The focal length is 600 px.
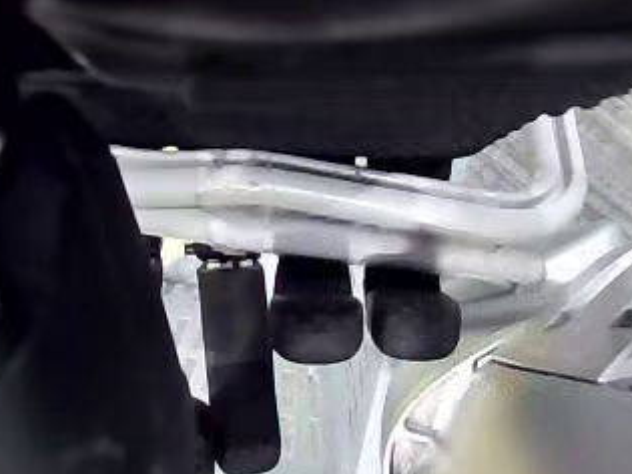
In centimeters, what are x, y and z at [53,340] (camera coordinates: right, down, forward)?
(-2.1, 0.8, 4.9)

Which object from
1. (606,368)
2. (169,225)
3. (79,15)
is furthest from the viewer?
(606,368)

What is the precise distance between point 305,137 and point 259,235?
3.1cm

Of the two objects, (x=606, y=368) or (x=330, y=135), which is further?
(x=606, y=368)

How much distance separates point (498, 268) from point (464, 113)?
50 millimetres

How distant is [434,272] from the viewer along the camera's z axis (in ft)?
0.359

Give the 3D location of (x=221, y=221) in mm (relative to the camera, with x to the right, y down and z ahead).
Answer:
(-15, -2, 95)

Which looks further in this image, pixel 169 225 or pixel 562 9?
pixel 169 225

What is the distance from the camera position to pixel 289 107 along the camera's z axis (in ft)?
0.200

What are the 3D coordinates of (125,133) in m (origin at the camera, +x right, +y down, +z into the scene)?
(-0.020, -0.011, 0.065)

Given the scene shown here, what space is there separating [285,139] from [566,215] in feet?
0.189

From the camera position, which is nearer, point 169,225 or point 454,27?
point 454,27

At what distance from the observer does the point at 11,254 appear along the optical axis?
0.046m

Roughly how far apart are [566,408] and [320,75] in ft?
0.479

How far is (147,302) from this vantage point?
62 mm

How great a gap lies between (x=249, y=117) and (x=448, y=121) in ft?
0.070

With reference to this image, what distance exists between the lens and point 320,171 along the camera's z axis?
0.302ft

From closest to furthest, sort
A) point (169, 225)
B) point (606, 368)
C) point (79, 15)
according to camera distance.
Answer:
point (79, 15), point (169, 225), point (606, 368)

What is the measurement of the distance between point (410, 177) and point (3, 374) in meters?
0.065

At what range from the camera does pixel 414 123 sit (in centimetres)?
6.6

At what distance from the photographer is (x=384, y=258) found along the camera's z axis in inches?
4.08

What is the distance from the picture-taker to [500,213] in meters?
0.098

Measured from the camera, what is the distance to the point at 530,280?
11.1 centimetres
